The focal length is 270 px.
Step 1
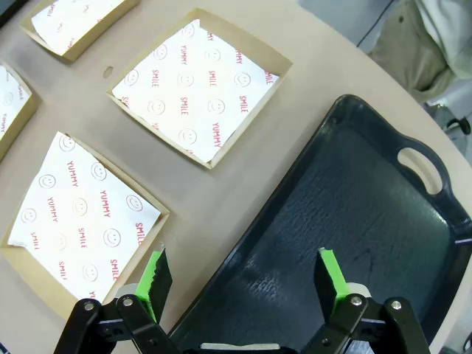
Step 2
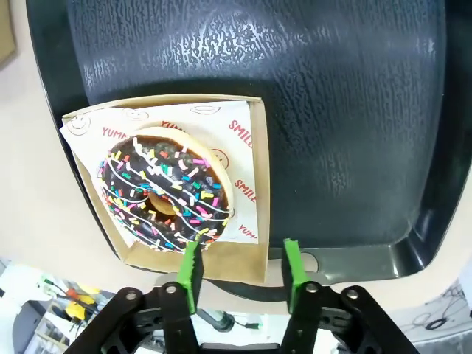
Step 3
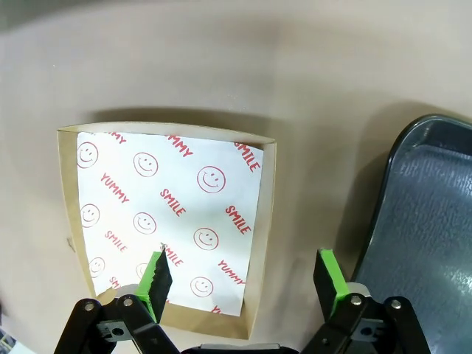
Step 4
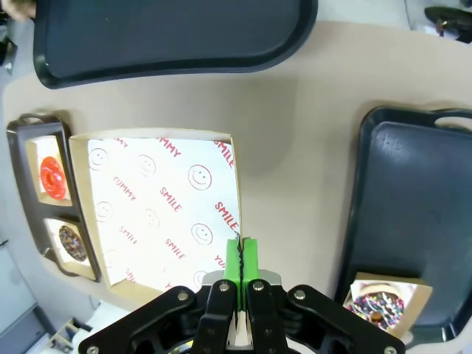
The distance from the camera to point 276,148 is 337mm.
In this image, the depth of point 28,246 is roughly 2270mm.
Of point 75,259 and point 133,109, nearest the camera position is point 133,109.
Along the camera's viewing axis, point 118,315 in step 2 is 81mm out.
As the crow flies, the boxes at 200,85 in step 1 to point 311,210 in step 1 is 171mm.
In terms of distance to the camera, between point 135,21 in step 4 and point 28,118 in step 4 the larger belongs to point 28,118 in step 4.
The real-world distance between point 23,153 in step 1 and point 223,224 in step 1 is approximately 238mm.
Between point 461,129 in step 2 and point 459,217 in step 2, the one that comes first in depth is point 461,129 in step 2.
